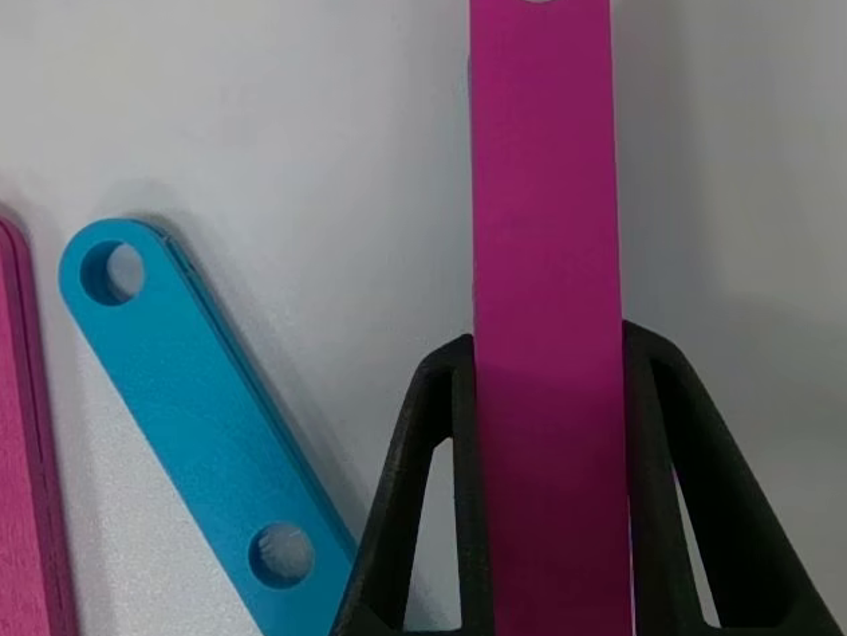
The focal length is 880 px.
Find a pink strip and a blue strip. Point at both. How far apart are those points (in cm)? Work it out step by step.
Pink strip: pixel (546, 224), depth ~ 11.9 cm
Blue strip: pixel (165, 345), depth ~ 13.5 cm
Offset across the image ~ 6.0 cm
Depth offset = 13.5 - 11.9 = 1.6 cm
Total distance = sqrt(offset across the image**2 + depth offset**2) = sqrt(6.0**2 + 1.6**2) = 6.2 cm
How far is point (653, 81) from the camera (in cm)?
13.6
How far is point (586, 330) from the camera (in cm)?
11.8
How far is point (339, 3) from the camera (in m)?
0.140
